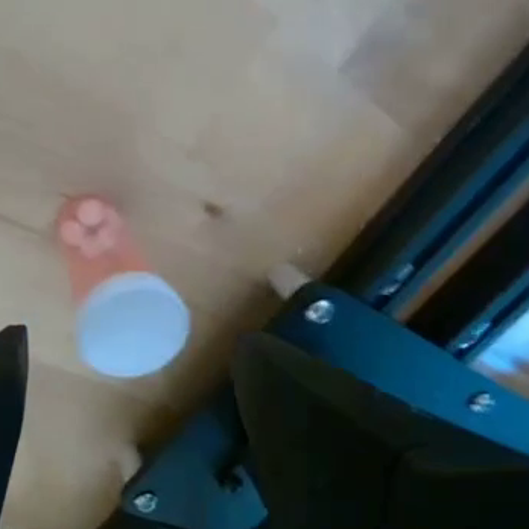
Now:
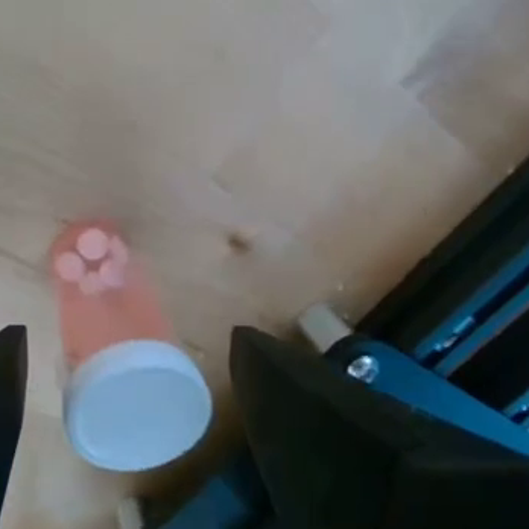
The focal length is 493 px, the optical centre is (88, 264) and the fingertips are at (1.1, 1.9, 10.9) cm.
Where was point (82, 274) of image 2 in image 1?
[83, 239]
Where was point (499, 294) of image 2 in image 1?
[432, 242]
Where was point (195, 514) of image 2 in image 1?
[184, 445]
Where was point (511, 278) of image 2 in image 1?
[441, 230]
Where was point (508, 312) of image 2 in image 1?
[441, 258]
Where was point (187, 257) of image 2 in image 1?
[170, 222]
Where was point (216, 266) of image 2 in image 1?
[195, 230]
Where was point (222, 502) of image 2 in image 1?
[207, 433]
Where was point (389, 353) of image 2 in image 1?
[344, 298]
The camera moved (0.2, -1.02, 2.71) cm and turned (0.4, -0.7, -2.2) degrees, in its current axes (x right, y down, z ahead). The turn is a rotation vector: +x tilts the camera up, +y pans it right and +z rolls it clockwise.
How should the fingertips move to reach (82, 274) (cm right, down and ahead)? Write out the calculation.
Match in image 1: (83, 239)
Lens distortion: small
Corrected for the turn = (83, 239) rotated by (-0.4, 0.7, 2.2) degrees = (90, 242)
Parallax in y = 242 - 274 = -32 px
Pixels from centre = 242 - 264 = -22 px
Depth = (focal length × move down - pixels from centre × move ahead) / parallax = (493 × (-1.02) - (-22) × 2.71) / (-32) = (-502.86 - (-59.62)) / (-32) = -443.24 / (-32) = 13.9 cm
Right of the camera = (x - centre x) × depth / focal length = (82 - 88) × 13.9 / 493 = -0.2 cm
Down from the camera = (y - centre y) × depth / focal length = (274 - 264) × 13.9 / 493 = 0.3 cm
Offset = (right, down, depth) - fingertips = (-0.2, 0.3, 13.9) - (1.1, 1.9, 10.9) = (-1.3, -1.6, 3.0) cm
Would closing now pinch that exact spot? no
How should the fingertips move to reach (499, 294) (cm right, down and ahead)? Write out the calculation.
Match in image 1: (432, 242)
Lens distortion: small
Corrected for the turn = (432, 242) rotated by (-0.4, 0.7, 2.2) degrees = (441, 259)
Parallax in x = 441 - 499 = -58 px
Pixels from centre = 441 - 88 = 353 px
Depth = (focal length × move right - pixels from centre × move ahead) / parallax = (493 × 0.2 - 353 × 2.71) / (-58) = (98.6 - 956.63) / (-58) = -858.03 / (-58) = 14.8 cm
Right of the camera ≈ 12.5 cm
Down from the camera ≈ 0.9 cm
Offset = (right, down, depth) - fingertips = (12.5, 0.9, 14.8) - (1.1, 1.9, 10.9) = (11.4, -1.0, 3.9) cm
Would closing now pinch that exact spot? no
